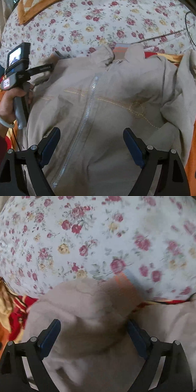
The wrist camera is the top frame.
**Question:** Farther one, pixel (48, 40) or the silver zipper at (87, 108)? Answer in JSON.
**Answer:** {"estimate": "pixel (48, 40)"}

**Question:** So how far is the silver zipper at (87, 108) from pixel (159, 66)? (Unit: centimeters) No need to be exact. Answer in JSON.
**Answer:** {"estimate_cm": 18}

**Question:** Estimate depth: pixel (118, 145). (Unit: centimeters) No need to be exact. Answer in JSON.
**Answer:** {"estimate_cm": 12}

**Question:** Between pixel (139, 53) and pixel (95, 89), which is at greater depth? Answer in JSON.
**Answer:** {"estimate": "pixel (139, 53)"}

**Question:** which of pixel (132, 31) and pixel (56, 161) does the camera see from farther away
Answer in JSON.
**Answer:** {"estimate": "pixel (132, 31)"}

